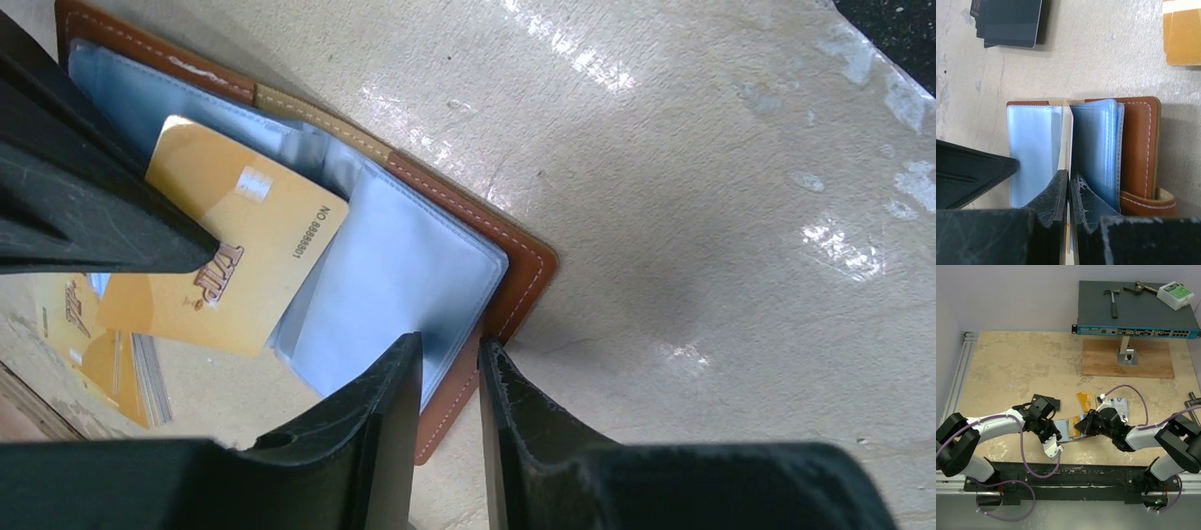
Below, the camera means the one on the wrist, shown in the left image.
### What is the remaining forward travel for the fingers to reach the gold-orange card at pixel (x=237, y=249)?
It's 1.0 in.

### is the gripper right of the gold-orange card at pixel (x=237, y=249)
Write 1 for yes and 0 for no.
1

